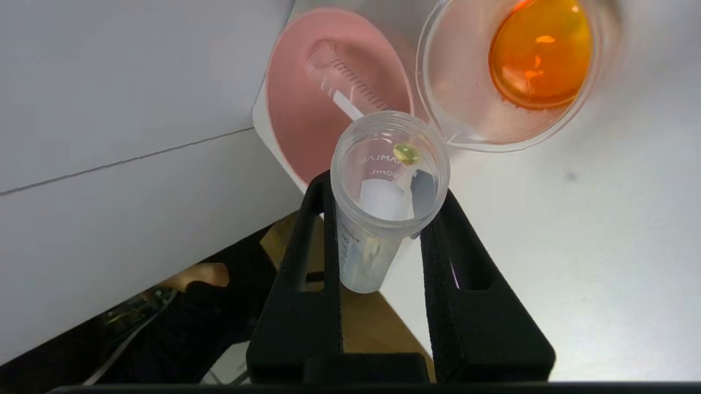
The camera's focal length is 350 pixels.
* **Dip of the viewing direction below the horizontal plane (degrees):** 44°
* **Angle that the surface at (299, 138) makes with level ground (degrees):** 74°
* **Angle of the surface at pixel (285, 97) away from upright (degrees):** 17°
